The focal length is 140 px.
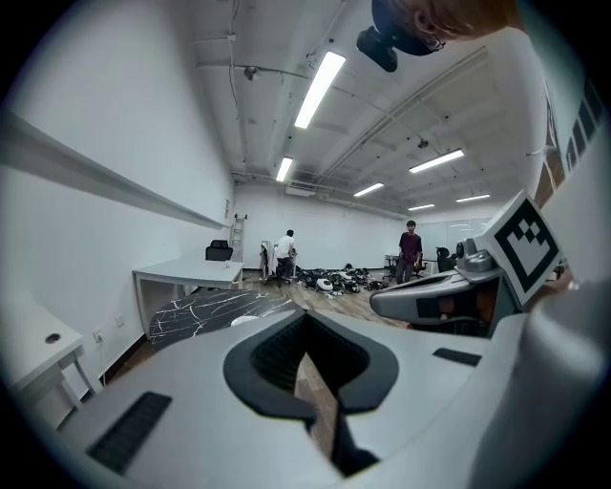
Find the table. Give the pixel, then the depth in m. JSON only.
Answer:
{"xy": [196, 310], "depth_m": 0.609}

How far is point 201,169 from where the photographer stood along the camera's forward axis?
192.4 centimetres

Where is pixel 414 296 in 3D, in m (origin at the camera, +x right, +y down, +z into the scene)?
(0.097, 0.049, 0.103)

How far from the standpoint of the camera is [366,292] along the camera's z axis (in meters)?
3.140

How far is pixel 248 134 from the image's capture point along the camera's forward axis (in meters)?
2.528

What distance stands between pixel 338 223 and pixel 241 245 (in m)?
3.566

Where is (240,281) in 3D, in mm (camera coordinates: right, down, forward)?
(-931, 591, 1970)

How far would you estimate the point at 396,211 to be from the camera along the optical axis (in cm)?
565.7

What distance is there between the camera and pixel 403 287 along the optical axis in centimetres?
13.2

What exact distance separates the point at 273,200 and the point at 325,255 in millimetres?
2688

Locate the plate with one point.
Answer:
(245, 319)

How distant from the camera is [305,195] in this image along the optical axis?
16.054 ft

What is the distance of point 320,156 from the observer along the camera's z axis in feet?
11.465

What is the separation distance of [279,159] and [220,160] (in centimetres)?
144.6

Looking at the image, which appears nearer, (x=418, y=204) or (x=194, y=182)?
(x=194, y=182)

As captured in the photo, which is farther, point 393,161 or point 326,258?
point 326,258

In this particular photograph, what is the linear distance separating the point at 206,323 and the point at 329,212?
521.6cm

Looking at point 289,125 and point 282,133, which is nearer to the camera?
point 289,125

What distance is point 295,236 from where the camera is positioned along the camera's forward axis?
4951 mm
